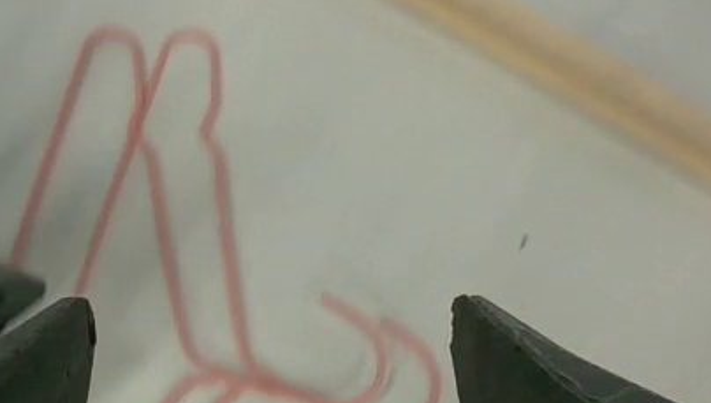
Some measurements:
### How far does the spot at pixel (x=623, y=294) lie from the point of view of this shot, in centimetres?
Roughly 45.0 centimetres.

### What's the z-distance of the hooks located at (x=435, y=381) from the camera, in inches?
Roughly 16.6 inches.

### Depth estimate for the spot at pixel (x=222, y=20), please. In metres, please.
Roughly 0.489 metres.

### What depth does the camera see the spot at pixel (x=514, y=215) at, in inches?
Roughly 18.2 inches.

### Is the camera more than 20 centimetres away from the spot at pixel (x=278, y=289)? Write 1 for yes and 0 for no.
1

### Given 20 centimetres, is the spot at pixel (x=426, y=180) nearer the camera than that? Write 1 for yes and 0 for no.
0

